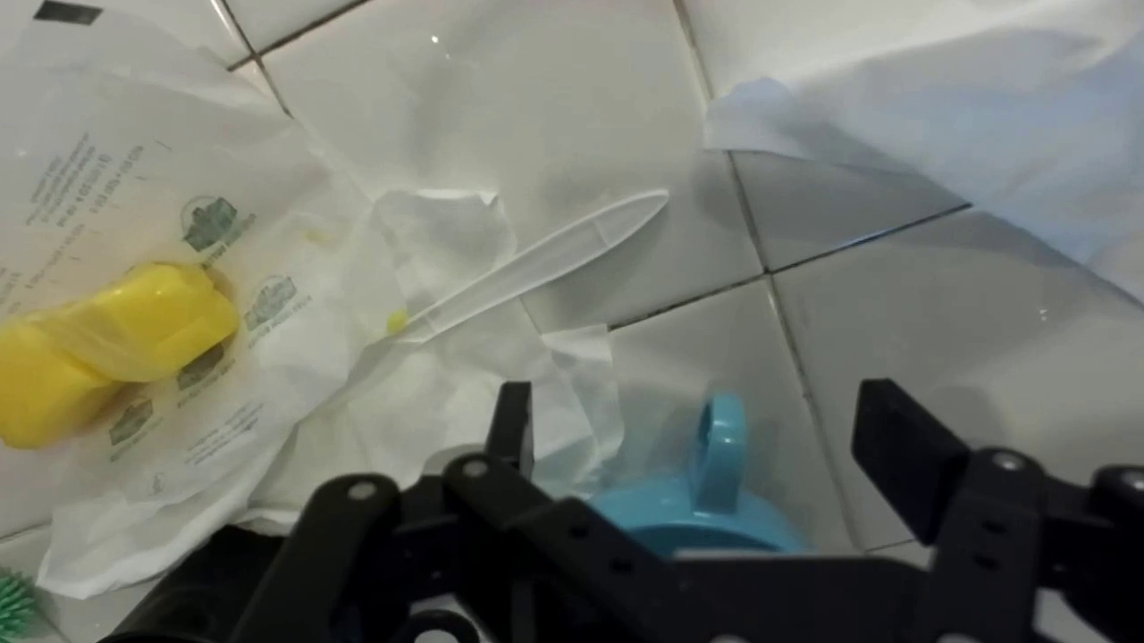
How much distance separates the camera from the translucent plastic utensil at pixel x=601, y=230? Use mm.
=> 191 mm
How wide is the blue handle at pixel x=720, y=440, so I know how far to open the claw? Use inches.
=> 0.5 in
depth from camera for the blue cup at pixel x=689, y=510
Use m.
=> 0.177 m
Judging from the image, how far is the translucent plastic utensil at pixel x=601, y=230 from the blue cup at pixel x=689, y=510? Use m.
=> 0.082 m
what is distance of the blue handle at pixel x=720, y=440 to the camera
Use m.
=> 0.171 m
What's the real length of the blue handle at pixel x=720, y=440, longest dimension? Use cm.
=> 3.2 cm
